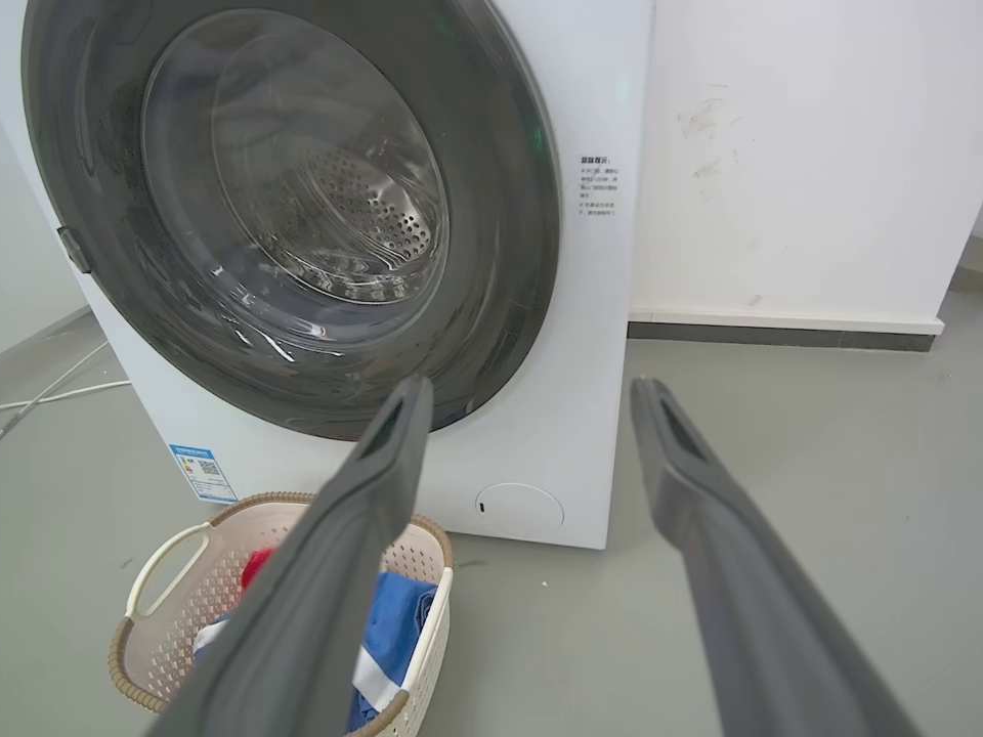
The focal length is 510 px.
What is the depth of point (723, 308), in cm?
108.3
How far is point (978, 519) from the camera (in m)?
0.71
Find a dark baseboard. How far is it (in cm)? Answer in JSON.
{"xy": [641, 331], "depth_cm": 113.0}
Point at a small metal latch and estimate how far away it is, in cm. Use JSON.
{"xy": [77, 259], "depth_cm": 49.0}
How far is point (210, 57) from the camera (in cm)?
41.5
